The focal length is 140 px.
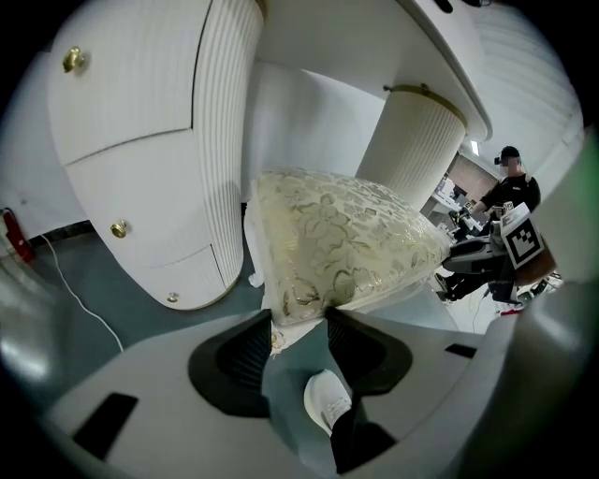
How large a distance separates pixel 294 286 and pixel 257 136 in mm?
677

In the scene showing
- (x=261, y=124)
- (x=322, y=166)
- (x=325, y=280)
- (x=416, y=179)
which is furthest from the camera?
(x=322, y=166)

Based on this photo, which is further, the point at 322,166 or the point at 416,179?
the point at 322,166

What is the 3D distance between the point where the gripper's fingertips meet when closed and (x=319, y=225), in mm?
66

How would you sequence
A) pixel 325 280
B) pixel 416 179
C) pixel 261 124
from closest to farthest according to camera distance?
1. pixel 325 280
2. pixel 416 179
3. pixel 261 124

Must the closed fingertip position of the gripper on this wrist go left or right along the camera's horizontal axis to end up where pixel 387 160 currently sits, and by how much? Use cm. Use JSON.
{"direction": "right", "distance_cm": 25.8}

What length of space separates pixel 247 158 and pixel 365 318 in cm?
71.7

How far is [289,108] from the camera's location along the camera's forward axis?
486mm

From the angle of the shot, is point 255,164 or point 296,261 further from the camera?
point 255,164

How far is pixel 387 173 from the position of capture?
14.51 inches

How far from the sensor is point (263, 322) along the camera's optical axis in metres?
0.08

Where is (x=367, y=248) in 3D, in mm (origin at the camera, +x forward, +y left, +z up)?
(110, -56, -6)

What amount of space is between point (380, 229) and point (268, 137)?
656mm

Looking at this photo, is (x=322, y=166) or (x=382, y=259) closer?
(x=382, y=259)

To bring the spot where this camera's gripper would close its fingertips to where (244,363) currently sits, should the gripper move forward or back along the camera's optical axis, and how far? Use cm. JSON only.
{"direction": "back", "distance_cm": 5.3}

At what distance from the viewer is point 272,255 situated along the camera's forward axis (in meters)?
0.10

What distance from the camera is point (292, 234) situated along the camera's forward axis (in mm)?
108

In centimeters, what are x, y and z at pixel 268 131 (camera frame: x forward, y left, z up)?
(52.5, 13.9, 48.3)

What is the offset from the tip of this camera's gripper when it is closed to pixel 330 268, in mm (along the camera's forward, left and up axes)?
(-11, -14, 33)

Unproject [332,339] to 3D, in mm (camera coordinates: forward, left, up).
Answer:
(82, -22, -66)

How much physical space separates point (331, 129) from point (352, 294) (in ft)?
2.57

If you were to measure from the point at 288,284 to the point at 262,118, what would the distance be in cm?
68.4

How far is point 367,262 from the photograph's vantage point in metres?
0.10

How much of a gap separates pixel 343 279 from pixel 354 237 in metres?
0.04

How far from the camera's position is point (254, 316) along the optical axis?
0.08 metres

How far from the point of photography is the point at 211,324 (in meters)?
0.06

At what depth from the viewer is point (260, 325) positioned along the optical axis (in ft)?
0.24
